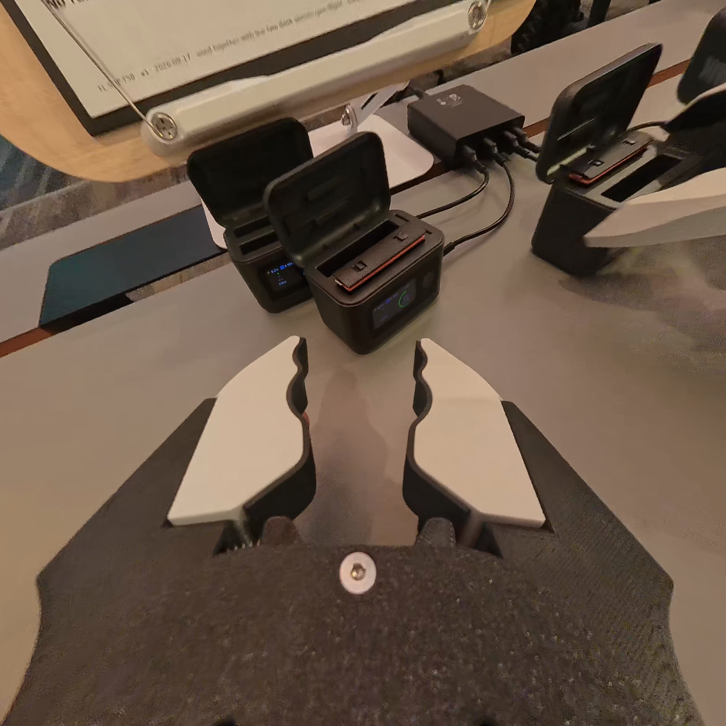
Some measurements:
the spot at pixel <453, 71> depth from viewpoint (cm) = 209.7
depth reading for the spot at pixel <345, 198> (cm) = 17.8
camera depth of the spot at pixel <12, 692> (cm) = 13.1
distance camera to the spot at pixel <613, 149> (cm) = 17.9
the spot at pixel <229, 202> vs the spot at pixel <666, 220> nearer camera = spot at pixel <666, 220>
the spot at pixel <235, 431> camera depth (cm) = 7.9
